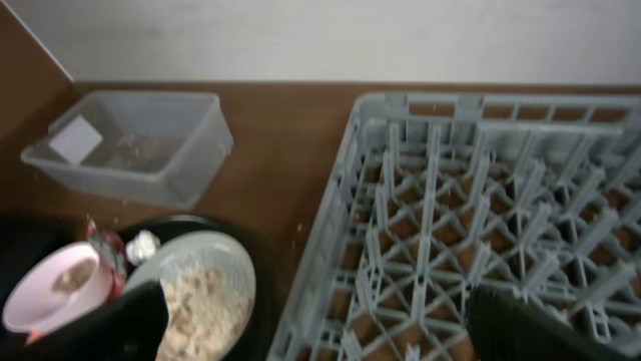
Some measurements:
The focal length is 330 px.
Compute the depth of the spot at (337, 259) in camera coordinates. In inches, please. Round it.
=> About 15 inches
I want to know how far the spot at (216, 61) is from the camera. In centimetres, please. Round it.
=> About 74 centimetres
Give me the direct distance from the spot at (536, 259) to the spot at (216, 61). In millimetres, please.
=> About 702 millimetres
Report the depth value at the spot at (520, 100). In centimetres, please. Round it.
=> About 40 centimetres
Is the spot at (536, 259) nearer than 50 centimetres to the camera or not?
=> Yes
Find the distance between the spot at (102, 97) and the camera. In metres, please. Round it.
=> About 0.64 metres
